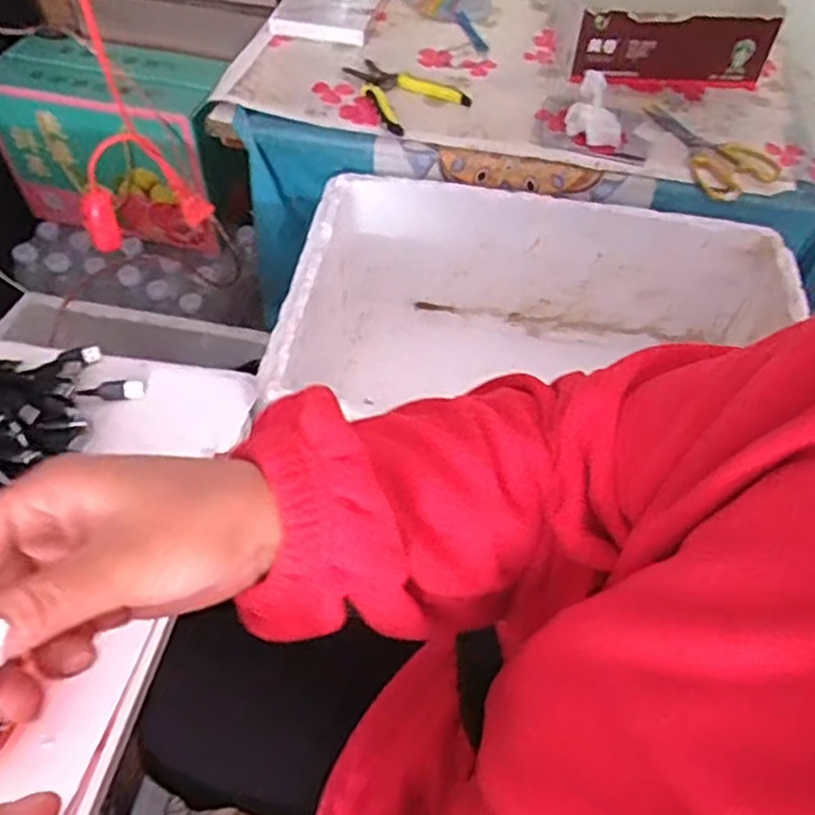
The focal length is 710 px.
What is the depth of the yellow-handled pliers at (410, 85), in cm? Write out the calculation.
Edges: (344, 67), (470, 106)
Real span across the line of sight ≈ 16.4 cm
Span in the image = √((470 - 344)² + (106 - 67)²) = 132 px
Distance from the camera = focal length · real span / span in the image = 710 · 16.4 / 132 = 88.2 cm
